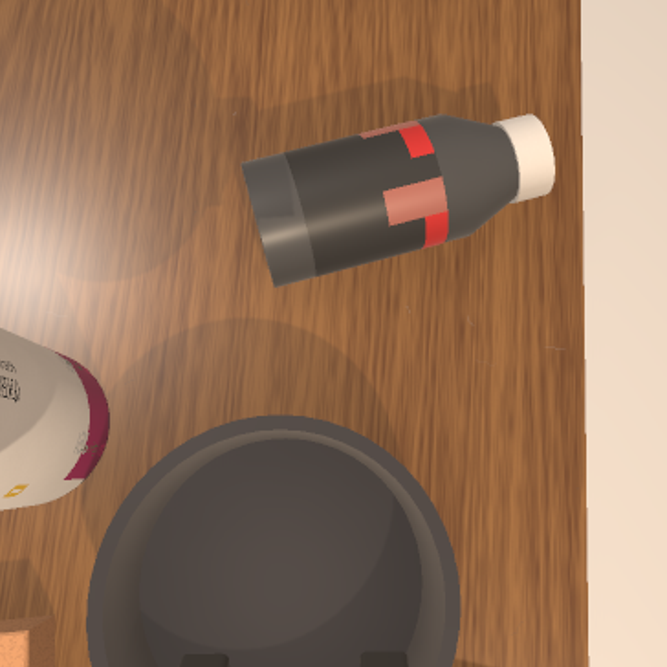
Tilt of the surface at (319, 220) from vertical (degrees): 63°
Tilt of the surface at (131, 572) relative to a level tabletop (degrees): 87°
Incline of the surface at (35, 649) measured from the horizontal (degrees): 89°
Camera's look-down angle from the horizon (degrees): 80°
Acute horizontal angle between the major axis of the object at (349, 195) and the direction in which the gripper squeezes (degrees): 16°
